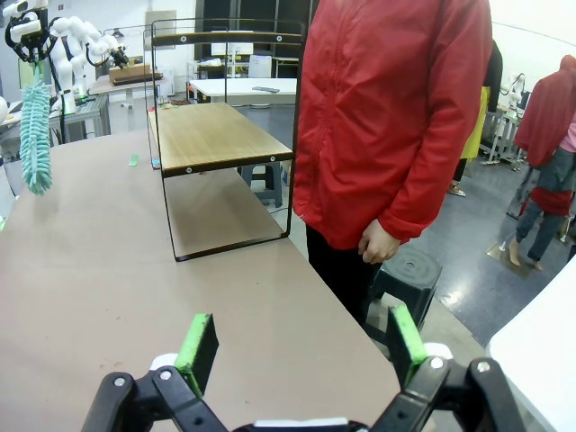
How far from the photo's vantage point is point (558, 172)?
1457 millimetres

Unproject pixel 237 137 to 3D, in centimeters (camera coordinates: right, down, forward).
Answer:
(-9.1, -15.4, 54.8)

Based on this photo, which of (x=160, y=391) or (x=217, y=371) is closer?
(x=160, y=391)

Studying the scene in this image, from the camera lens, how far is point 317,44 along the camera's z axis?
0.646m

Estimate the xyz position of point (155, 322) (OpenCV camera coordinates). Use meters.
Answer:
(-0.179, 0.130, 0.396)

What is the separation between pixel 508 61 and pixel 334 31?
514.9 cm

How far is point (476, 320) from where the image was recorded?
1.389 m

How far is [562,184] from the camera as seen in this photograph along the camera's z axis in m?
1.471

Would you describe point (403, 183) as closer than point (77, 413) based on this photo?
No

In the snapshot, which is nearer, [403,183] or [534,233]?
[403,183]

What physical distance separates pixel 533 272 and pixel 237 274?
2.125 m

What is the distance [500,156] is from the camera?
3.527 meters

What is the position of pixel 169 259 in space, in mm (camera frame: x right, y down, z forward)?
(-196, 56, 506)

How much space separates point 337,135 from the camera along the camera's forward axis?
0.635 metres

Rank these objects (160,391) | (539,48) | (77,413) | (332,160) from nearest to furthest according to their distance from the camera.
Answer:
1. (160,391)
2. (77,413)
3. (332,160)
4. (539,48)

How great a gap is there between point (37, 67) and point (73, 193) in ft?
1.194

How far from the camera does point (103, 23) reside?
176.31 inches

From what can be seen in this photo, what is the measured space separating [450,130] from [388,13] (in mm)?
242

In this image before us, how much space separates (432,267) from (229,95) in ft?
4.575

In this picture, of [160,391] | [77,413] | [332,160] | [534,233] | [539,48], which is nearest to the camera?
[160,391]

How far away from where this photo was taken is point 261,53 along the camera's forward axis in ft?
17.430

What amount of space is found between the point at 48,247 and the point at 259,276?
0.415m

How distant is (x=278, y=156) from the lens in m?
0.490
